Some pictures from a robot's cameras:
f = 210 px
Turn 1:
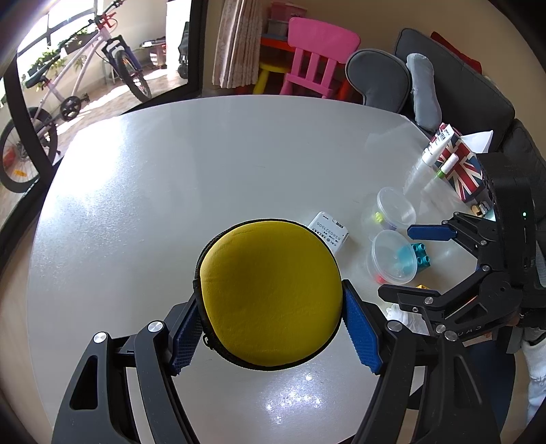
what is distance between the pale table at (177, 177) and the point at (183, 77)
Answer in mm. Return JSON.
{"value_mm": 1814}

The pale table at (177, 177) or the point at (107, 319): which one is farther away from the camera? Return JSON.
{"value": "pale table at (177, 177)"}

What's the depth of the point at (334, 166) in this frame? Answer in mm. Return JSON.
{"value_mm": 278}

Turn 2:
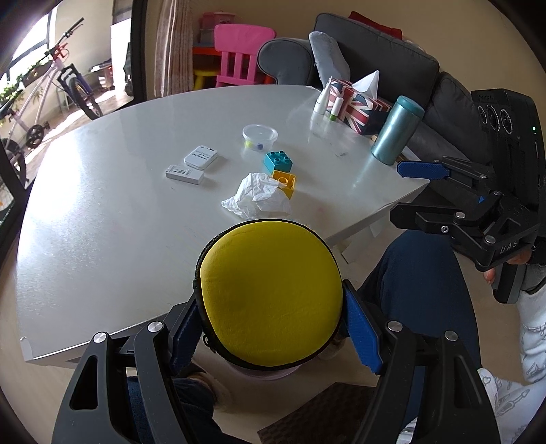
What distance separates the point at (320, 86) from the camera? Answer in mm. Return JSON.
{"value_mm": 694}

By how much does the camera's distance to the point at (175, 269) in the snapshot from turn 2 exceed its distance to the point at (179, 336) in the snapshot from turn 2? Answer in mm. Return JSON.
{"value_mm": 134}

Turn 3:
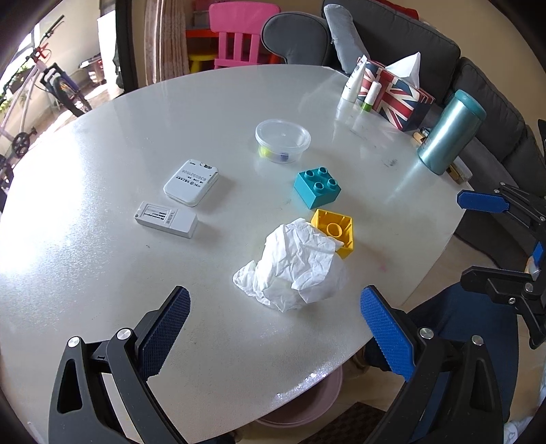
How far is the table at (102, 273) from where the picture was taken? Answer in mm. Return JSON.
{"value_mm": 131}

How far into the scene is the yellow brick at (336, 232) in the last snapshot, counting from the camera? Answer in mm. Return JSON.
{"value_mm": 164}

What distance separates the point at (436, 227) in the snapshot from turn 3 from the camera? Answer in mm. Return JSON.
{"value_mm": 218}

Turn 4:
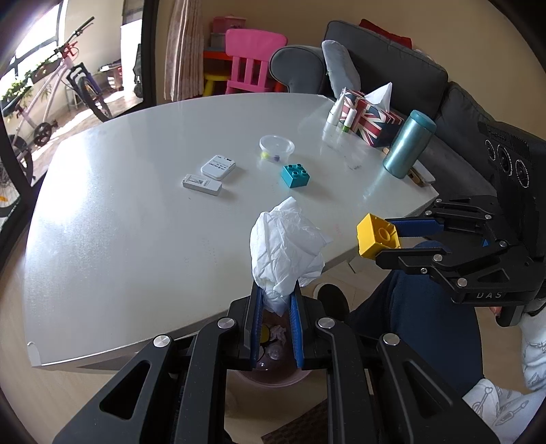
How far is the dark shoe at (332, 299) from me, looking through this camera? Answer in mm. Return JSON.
{"value_mm": 657}

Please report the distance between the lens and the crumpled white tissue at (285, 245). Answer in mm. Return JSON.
{"value_mm": 106}

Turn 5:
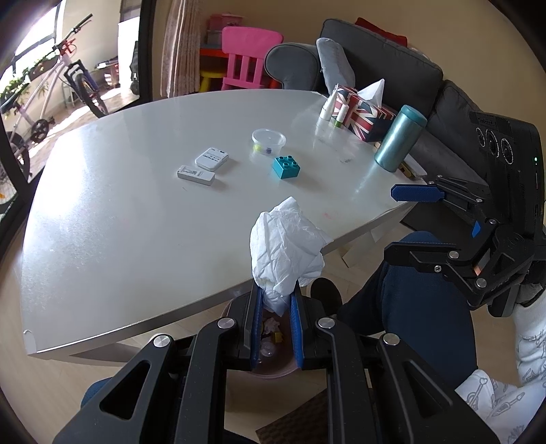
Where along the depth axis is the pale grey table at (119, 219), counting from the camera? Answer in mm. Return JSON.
{"value_mm": 222}

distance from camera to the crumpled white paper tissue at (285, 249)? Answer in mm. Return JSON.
{"value_mm": 107}

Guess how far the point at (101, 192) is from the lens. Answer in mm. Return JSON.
{"value_mm": 235}

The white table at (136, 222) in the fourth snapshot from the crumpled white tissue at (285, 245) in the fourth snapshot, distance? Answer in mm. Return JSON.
{"value_mm": 225}

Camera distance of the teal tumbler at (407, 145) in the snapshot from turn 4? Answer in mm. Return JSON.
{"value_mm": 351}

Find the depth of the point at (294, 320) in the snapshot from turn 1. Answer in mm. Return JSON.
{"value_mm": 86}

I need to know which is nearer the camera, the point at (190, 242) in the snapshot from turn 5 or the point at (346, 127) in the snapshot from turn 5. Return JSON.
{"value": "point at (190, 242) in the snapshot from turn 5"}

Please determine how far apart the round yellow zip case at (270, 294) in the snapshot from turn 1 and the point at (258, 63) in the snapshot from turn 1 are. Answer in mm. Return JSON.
{"value_mm": 1387}

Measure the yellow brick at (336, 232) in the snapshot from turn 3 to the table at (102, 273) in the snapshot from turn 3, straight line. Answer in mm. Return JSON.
{"value_mm": 201}

